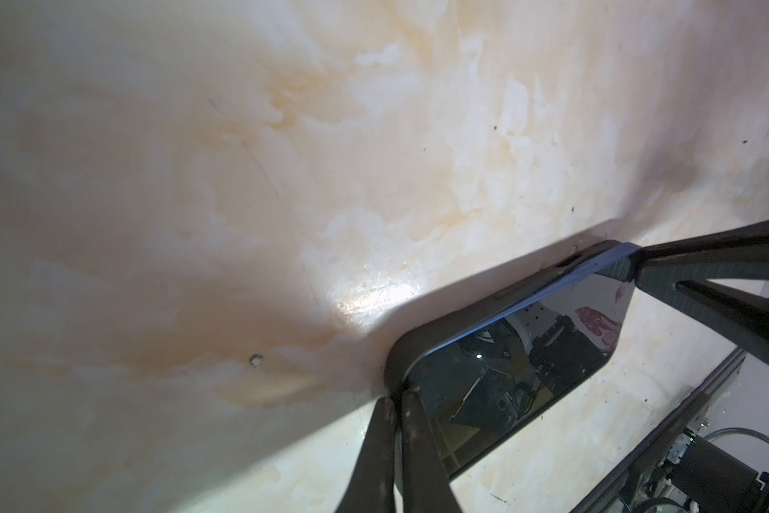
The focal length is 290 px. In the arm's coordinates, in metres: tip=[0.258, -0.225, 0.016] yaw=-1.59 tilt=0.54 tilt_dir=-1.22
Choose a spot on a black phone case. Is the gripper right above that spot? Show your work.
Black phone case: at (493, 309)
Where the gripper would land: (378, 394)
Offset right in the picture ≈ 0.046 m
Offset up in the picture ≈ 0.023 m
Picture right, in the arm's axes = (cos(yaw), sin(yaw)) = (cos(-1.59), sin(-1.59)) = (-0.019, -1.000)
Picture up, in the arm's axes = (-sin(yaw), cos(yaw)) = (1.000, -0.019)
Move = offset right * picture right + offset up * picture up = 0.046 * (-0.019, -1.000) + 0.023 * (1.000, -0.019) = (0.022, -0.046) m
Goal = tip + move = (0.258, -0.225) + (0.022, -0.046) = (0.280, -0.271) m
Distance to move = sqrt(0.022^2 + (-0.046)^2) = 0.051 m
Lined up (within 0.02 m)? 0.051 >= 0.02, so no
